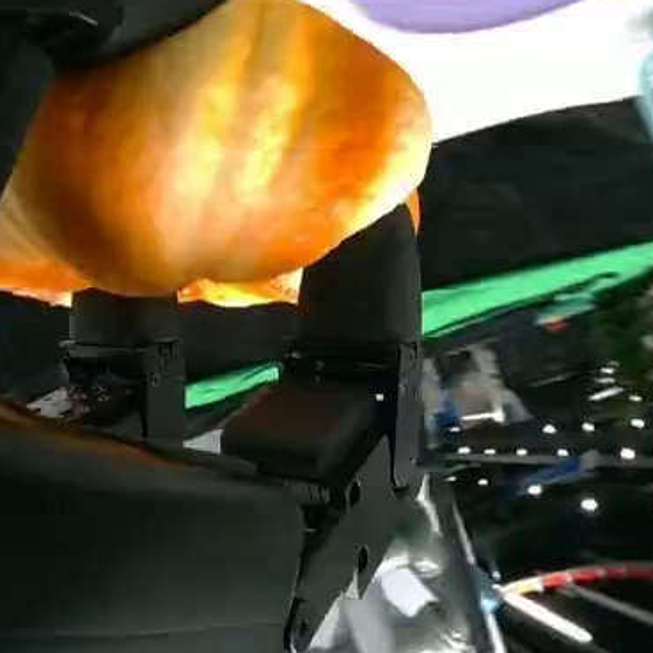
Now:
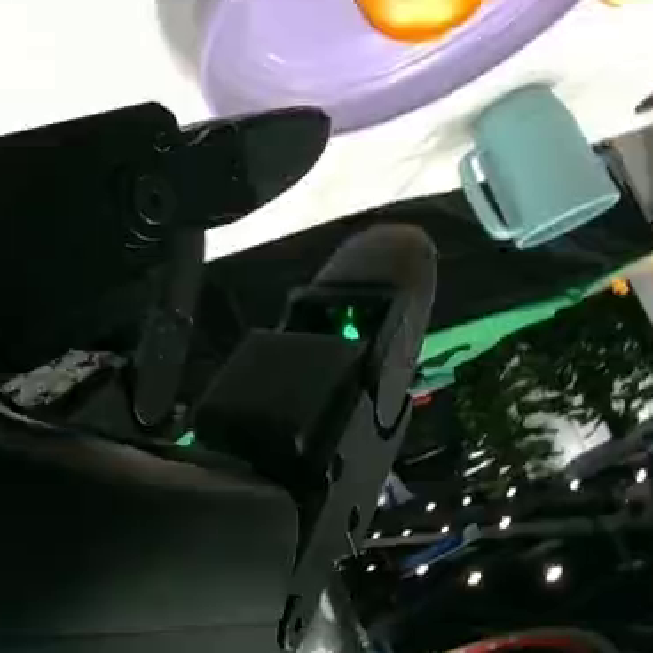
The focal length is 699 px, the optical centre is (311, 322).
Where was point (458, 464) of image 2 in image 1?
[583, 390]
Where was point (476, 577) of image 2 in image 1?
[592, 504]
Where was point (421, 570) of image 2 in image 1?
[534, 490]
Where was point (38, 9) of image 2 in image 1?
out of view
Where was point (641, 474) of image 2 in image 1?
out of view
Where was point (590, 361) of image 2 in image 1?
out of view
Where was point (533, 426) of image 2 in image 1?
out of view
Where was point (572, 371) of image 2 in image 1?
out of view
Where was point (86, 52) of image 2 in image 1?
out of view
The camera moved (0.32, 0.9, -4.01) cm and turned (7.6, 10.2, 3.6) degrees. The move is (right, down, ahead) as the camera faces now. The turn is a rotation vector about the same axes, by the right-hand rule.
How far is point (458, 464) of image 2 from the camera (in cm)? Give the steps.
Same point in image 1: (583, 390)
Lens distortion: small
Without the rotation = (583, 390) rotated by (-7.6, -10.2, -3.6) degrees = (458, 466)
Disparity in y = 466 - 464 = 2 px, too small to triangulate
Estimated depth ≈ 368.1 cm
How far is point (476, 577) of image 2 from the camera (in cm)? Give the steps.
Same point in image 1: (592, 504)
Lens distortion: small
Without the rotation = (592, 504) rotated by (-7.6, -10.2, -3.6) degrees = (478, 580)
Disparity in y = 580 - 577 = 3 px, too small to triangulate
Estimated depth ≈ 553.7 cm
